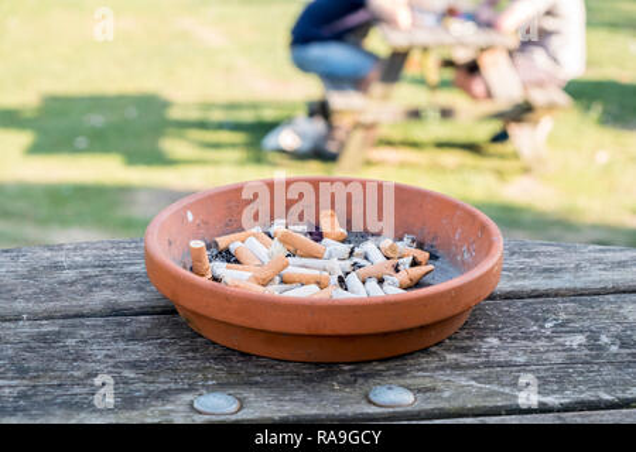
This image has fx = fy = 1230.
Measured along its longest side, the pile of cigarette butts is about 5 inches.
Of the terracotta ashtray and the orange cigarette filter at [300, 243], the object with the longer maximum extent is the terracotta ashtray.
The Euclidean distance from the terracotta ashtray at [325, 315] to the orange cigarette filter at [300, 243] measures 4 inches.
